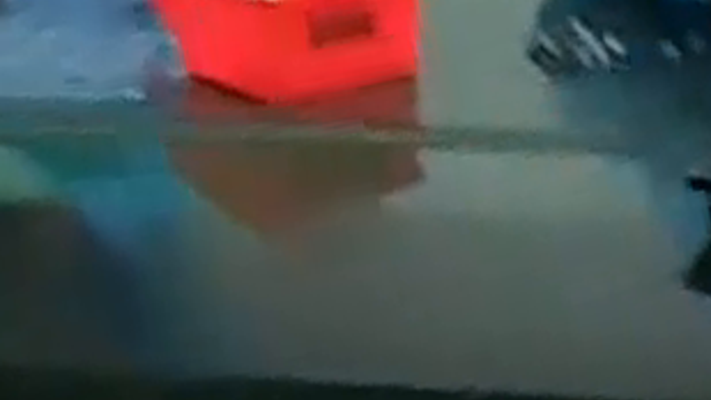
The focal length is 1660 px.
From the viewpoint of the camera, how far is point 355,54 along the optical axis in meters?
0.962

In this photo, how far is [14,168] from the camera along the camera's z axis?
4.764ft

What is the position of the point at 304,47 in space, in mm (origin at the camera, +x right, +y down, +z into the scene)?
(-29, -87, 956)

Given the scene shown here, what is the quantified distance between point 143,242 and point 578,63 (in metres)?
0.551

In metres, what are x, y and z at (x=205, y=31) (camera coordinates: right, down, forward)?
(-0.089, -0.101, 0.992)

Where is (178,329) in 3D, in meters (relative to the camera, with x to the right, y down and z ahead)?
(-0.161, 0.118, 1.496)

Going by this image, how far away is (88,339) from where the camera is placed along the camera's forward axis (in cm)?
157.5

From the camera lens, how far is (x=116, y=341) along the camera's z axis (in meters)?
1.575

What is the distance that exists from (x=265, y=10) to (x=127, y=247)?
1.869ft

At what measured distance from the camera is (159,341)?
60.06 inches

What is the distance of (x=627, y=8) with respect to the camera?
120.0 cm

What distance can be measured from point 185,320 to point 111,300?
0.417 ft

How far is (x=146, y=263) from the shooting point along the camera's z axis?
4.844 ft

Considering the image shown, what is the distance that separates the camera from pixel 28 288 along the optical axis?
1.602m

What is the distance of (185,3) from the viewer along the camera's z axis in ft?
3.327
